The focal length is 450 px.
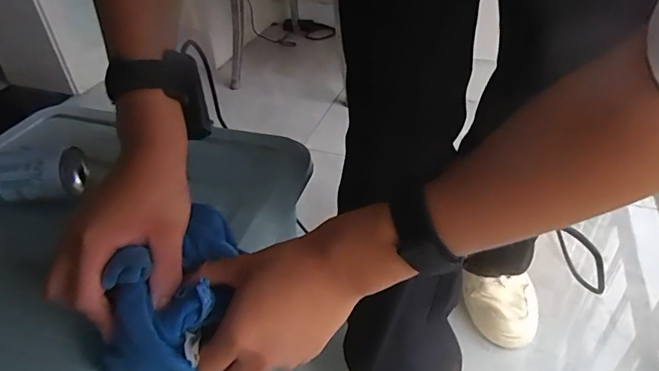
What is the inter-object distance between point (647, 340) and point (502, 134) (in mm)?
746

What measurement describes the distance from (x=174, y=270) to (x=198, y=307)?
37 mm

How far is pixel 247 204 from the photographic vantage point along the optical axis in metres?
0.45

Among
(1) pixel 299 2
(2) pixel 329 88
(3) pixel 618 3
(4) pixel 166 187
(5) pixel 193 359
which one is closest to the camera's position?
(5) pixel 193 359

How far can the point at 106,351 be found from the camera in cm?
30.7

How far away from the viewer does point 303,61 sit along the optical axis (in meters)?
1.41

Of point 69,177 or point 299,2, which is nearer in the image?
point 69,177

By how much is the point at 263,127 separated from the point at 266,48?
464mm

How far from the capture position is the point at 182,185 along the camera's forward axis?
0.34 metres

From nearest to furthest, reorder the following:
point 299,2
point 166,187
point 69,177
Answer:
point 166,187, point 69,177, point 299,2

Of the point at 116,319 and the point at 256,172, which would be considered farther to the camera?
the point at 256,172

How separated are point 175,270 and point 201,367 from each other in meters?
0.07

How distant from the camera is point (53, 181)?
0.44 m

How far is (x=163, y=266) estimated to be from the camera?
12.24 inches

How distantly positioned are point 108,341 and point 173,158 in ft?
0.43

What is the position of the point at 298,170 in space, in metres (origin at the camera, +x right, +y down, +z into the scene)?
(-0.035, -0.016, 0.494)

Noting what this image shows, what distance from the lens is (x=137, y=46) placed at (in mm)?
318

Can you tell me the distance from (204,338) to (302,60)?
48.57 inches

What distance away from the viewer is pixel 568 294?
2.410ft

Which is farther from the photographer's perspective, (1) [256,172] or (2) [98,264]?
(1) [256,172]

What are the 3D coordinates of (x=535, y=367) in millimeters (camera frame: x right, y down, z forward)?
(288, 253, 641)

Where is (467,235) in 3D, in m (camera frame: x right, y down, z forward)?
(0.075, 0.027, 0.248)

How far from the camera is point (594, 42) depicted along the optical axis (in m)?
0.41
